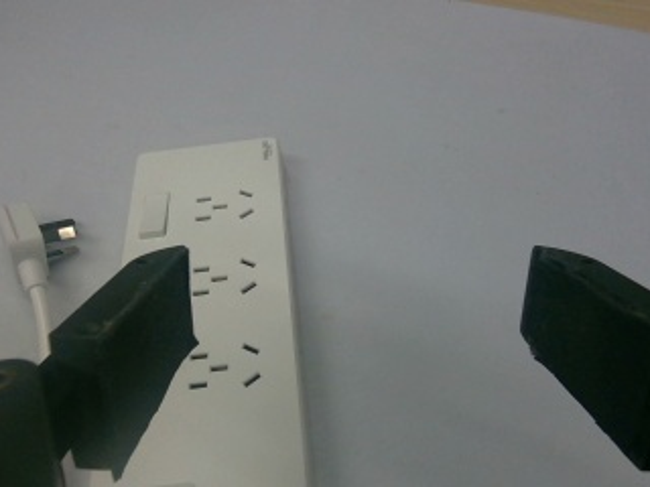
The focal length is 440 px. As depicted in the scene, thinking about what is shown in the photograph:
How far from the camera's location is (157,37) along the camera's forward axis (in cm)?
37.7

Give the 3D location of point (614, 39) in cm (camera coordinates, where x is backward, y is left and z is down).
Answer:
(-34.0, -22.2, -15.7)

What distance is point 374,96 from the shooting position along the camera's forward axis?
320mm

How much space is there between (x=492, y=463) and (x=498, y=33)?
31.3 cm

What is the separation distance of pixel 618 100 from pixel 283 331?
28.3 cm

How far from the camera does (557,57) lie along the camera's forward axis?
332 millimetres

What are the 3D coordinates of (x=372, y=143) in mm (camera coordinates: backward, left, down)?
(-295, -32, -67)

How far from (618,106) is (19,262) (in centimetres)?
38.3

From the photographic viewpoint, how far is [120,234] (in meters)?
0.263

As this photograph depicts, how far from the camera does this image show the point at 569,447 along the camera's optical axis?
0.636 feet

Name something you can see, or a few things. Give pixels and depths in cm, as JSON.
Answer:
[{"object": "strip", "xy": [232, 244], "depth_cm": 22.6}, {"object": "plug", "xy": [33, 234], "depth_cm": 22.5}]

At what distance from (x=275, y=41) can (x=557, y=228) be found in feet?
0.845

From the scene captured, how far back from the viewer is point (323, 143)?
0.974 ft

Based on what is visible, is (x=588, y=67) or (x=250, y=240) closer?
(x=250, y=240)

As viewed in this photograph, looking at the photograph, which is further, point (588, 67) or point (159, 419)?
point (588, 67)

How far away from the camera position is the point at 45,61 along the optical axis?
1.201 feet

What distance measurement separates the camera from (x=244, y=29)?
0.373 m

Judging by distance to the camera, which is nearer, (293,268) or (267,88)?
(293,268)
